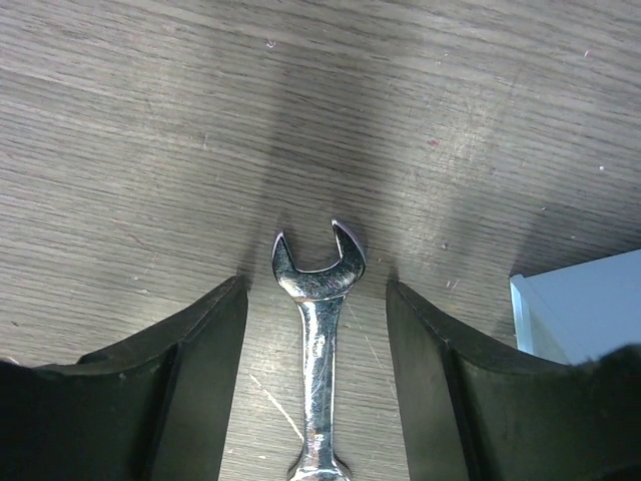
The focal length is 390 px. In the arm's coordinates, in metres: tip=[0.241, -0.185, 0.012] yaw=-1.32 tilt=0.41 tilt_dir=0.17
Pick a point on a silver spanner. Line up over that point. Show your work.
Silver spanner: pixel (316, 291)
Spot straight below the gripper: (315, 286)
Offset right in the picture ≈ 0.000 m
Offset up in the picture ≈ 0.001 m
Picture right, in the arm's axes = (cos(yaw), sin(yaw)) = (cos(-1.32), sin(-1.32)) = (0.248, -0.969)
Picture up, in the arm's axes = (-sin(yaw), cos(yaw)) = (0.969, 0.248)
Move = offset right × picture right + offset up × picture up = 0.000 × (0.248, -0.969) + 0.001 × (0.969, 0.248) = (0.001, 0.000) m
Goal = tip + move = (0.241, -0.185) + (0.001, 0.000) = (0.242, -0.185) m
Length of the move = √(0.001² + 0.000²) = 0.001 m
Lined up before moving (within 0.02 m)? 0.001 < 0.02, so yes
